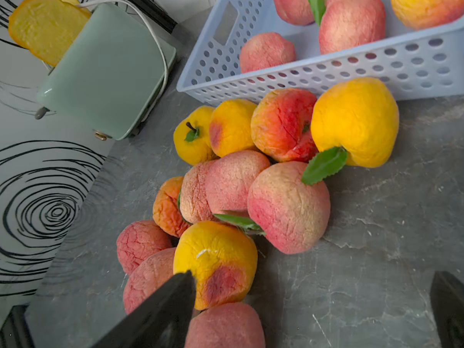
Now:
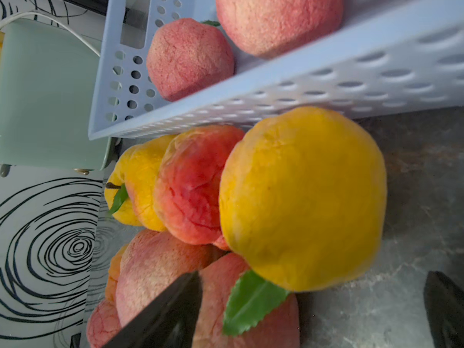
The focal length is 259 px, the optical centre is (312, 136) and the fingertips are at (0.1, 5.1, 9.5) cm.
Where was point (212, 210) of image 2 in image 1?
[297, 127]
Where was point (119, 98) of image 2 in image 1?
[202, 72]
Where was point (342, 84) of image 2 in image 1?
[394, 63]
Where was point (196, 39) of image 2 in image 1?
[283, 45]
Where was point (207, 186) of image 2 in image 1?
[298, 113]
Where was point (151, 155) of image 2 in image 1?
[239, 104]
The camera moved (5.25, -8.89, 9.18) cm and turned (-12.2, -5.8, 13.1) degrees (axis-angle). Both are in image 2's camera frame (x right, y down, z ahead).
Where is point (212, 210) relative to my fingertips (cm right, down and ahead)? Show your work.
In image 1: (297, 127)
Lens distortion: small
Corrected for the turn = (297, 127) rotated by (12.2, 5.8, -13.1) degrees = (315, 72)
Disparity in y = 72 - 210 = -138 px
Pixels from centre = 72 - 136 = -64 px
Depth = (focal length · move down - pixels from centre · move ahead) / disparity = (259 · (-8.89) - (-64) · 9.18) / (-138) = (-2302.51 - (-587.52)) / (-138) = -1714.99 / (-138) = 12.4 cm
Right of the camera ≈ -4.8 cm
Down from the camera ≈ 3.3 cm
Offset = (right, down, depth) - fingertips = (-4.8, 3.3, 12.4) - (0.1, 5.1, 9.5) = (-4.9, -1.8, 2.9) cm
Between the fingers? no
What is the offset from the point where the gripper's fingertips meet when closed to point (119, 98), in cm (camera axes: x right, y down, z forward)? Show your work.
In image 1: (202, 72)
Lens distortion: small
Corrected for the turn = (202, 72) rotated by (12.2, 5.8, -13.1) degrees = (207, 39)
Disparity in x = 207 - 119 = 88 px
Pixels from centre = 207 - 312 = -105 px
Depth = (focal length · move right - pixels from centre · move ahead) / disparity = (259 · 5.25 - (-105) · 9.18) / 88 = (1359.75 - (-963.9)) / 88 = 2323.65 / 88 = 26.4 cm
Right of the camera ≈ -19.7 cm
Down from the camera ≈ -3.6 cm
Offset = (right, down, depth) - fingertips = (-19.7, -3.6, 26.4) - (0.1, 5.1, 9.5) = (-19.8, -8.7, 16.9) cm
Between the fingers? no
